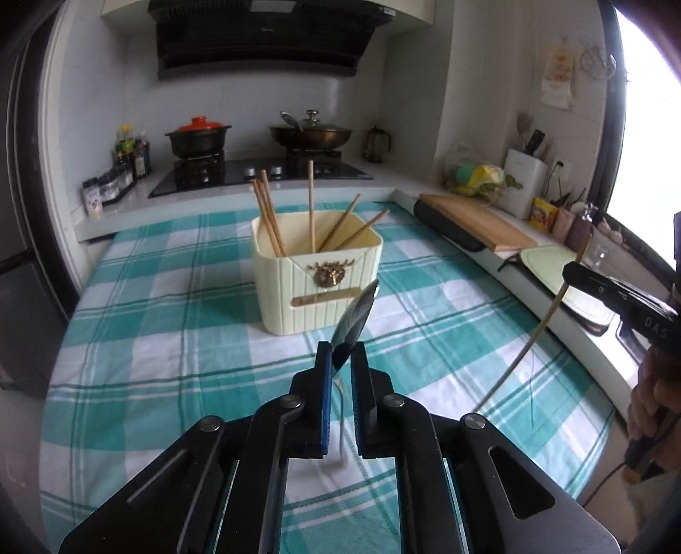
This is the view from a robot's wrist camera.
Q1. Measure the checked cloth at (170, 341) to point (381, 227), straight line. I need it in inches. Roughly is fine. Reply in plain English.
A1. Between the checked cloth at (170, 341) and point (381, 227), the distance is 22 in.

Q2. Camera distance of the holder at (315, 273), in inches? Roughly is fine. Reply in plain English.
A2. The distance between the lens and the holder at (315, 273) is 12 in.

Q3. Any idea how far point (547, 180) is from the holder at (315, 273), in inches? Roughly is fine. Reply in plain English.
A3. From point (547, 180) to the holder at (315, 273) it is 39 in.

Q4. What distance is point (166, 249) from the camera at, in inches? Roughly is fine. Reply in plain English.
A4. The distance from the camera to point (166, 249) is 20 in.

Q5. Distance of point (547, 261) relative to point (166, 249), in inches? Roughly is fine. Reply in plain English.
A5. The distance from point (166, 249) to point (547, 261) is 35 in.

Q6. Check: point (273, 157) nearer than 90 in to camera?
A6. yes

Q7. Please report the distance between the lens and point (231, 386). I need it in inches. Roughly is fine. Reply in plain English.
A7. Along the camera's viewing axis, point (231, 386) is 11 in out.

